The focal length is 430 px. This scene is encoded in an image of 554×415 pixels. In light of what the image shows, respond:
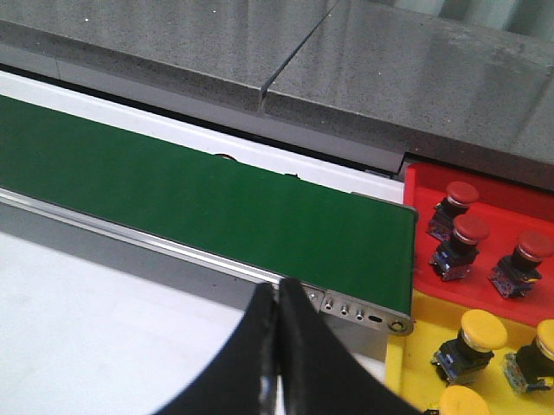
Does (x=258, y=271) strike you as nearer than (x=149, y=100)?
Yes

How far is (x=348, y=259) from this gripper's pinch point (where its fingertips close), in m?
0.307

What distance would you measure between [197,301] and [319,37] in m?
0.592

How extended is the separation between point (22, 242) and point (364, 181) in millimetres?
453

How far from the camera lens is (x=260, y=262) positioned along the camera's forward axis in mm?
399

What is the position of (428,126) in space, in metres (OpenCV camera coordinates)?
(0.215, -0.099, 0.596)

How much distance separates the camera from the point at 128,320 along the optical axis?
1.365ft

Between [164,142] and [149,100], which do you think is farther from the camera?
[149,100]

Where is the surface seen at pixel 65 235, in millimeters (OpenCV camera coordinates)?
(-238, 43, 489)

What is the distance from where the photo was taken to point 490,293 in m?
0.493

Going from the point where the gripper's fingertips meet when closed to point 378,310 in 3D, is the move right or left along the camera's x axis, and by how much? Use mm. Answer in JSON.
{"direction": "right", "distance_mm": 89}

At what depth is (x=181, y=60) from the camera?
2.178 feet

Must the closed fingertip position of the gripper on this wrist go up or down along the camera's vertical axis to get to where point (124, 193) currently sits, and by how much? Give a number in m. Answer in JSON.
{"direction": "up", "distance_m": 0.036}

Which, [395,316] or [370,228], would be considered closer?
[395,316]

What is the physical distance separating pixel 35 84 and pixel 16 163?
338 millimetres

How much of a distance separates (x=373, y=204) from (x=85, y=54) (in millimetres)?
516

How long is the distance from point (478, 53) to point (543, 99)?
0.656 feet

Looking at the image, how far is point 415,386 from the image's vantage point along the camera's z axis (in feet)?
1.302

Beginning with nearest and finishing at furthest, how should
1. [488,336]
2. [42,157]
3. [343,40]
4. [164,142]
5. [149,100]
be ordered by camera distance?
[488,336], [42,157], [164,142], [149,100], [343,40]

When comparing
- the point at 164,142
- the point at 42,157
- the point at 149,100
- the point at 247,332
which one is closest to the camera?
the point at 247,332

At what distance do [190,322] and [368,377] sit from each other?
378 millimetres

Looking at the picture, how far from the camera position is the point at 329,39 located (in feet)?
2.714

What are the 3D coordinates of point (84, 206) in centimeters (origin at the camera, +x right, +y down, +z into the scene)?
(-19.0, 0.9, 42.8)

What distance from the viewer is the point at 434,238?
0.555 metres

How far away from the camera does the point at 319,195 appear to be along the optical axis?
1.589 feet

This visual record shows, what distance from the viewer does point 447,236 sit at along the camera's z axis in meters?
0.534

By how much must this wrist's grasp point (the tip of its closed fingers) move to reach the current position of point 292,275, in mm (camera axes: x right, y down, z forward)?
(13, 40, 276)
